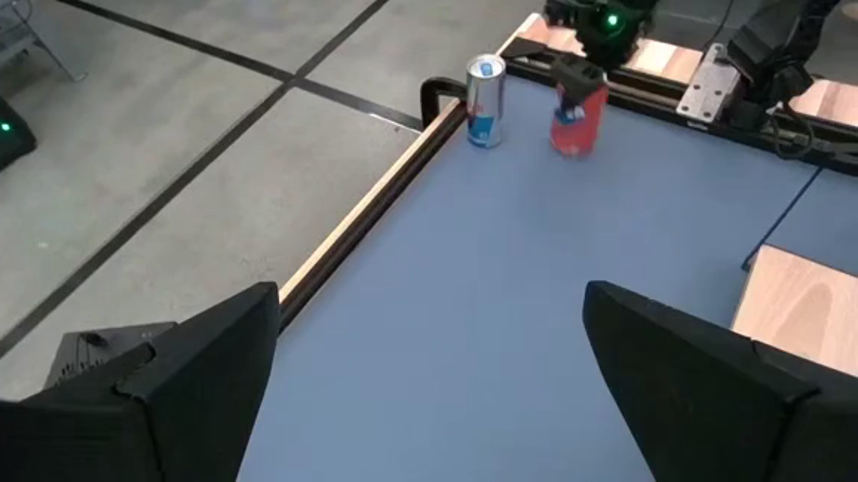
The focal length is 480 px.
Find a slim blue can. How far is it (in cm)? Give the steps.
Position in the image: (487, 67)
Edge pixels: (486, 55), (486, 147)
Apparent size = 147 - 55 = 92 px
Physical size ≈ 13.8 cm
Distance from the camera = focal length × physical size / apparent size = 480 × 13.8 / 92 = 72.0 cm
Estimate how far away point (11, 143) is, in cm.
225.7
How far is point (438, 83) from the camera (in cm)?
81.5
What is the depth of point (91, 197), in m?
2.06
